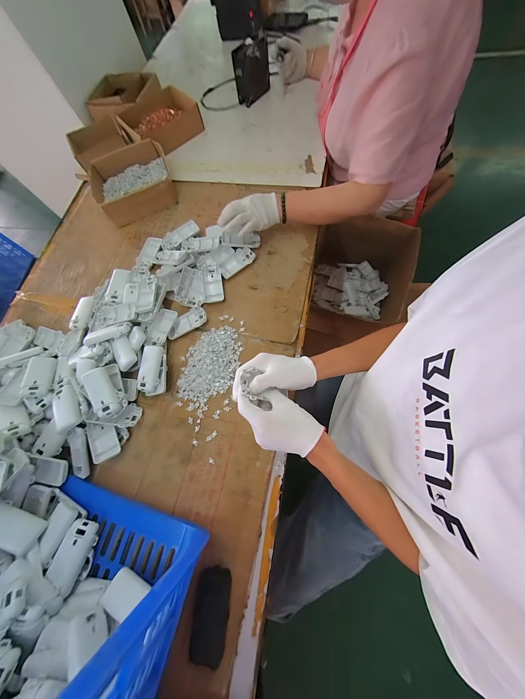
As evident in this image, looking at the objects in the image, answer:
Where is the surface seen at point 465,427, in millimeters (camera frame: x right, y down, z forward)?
(195, 75, 223)

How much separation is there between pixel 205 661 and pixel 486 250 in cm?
63.1

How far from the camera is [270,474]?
42.6cm

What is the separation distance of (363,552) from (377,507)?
252 mm

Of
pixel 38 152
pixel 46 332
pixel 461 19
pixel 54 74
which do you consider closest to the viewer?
pixel 461 19

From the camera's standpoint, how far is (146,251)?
60.5 centimetres

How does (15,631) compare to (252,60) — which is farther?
(252,60)

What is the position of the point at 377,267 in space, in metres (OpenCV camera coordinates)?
(0.442, -0.317, 0.889)

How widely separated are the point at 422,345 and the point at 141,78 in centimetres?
114.4

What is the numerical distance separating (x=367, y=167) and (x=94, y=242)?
0.692m

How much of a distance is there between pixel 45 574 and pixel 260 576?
325 millimetres

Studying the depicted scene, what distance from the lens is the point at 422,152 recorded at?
0.547 m

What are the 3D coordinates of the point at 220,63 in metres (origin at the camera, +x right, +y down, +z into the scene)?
(-0.159, -1.085, 0.876)

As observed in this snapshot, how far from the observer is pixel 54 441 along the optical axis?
1.462ft

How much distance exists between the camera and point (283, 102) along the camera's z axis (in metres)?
0.718

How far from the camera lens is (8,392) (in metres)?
0.448

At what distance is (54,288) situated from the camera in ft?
1.990

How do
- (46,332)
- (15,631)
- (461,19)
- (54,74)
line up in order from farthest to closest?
(54,74), (46,332), (461,19), (15,631)

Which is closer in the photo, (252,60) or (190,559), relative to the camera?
(190,559)

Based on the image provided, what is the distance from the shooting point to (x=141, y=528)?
38.6cm

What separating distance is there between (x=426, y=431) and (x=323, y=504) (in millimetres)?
359

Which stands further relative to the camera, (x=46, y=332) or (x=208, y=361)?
(x=46, y=332)

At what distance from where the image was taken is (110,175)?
677mm
